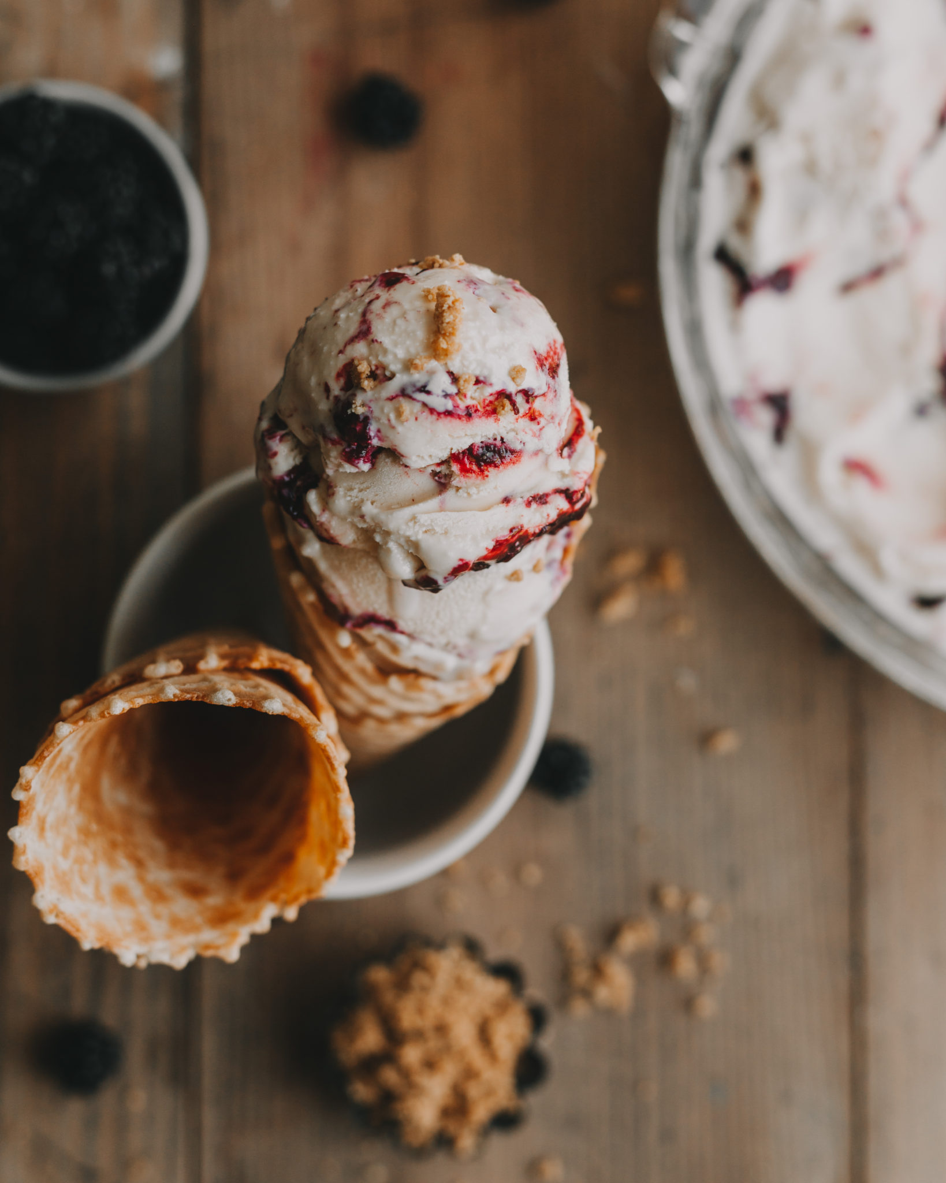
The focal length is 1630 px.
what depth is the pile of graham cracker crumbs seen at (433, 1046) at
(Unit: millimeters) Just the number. 405
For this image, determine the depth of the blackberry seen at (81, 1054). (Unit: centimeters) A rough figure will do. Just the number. 41
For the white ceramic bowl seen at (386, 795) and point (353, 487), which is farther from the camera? white ceramic bowl seen at (386, 795)
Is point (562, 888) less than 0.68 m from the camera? Yes.
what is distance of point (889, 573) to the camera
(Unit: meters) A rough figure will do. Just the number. 0.40
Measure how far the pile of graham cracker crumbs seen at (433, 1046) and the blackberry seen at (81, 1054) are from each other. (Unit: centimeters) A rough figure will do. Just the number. 9
